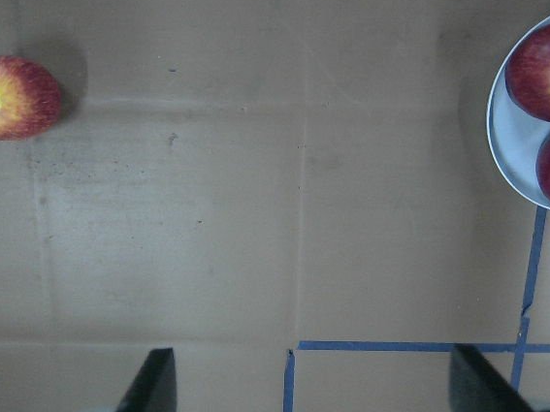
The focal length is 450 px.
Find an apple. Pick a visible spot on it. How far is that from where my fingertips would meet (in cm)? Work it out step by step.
Where the fingertips would meet: pixel (309, 357), depth ≈ 16.0 cm
Apple: pixel (13, 97), depth ≈ 35.0 cm
Ahead = object depth - fingertip depth = 35.0 - 16.0 = 19.0 cm
Right of the fingertips ≈ -21.7 cm
Down from the fingertips ≈ -13.4 cm
Straight-line distance = sqrt(ahead^2 + right^2 + down^2) = sqrt(19.0^2 + (-21.7)^2 + (-13.4)^2) = 31.8 cm
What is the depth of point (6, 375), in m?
0.47
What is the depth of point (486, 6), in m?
0.39
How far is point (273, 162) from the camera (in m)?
0.42
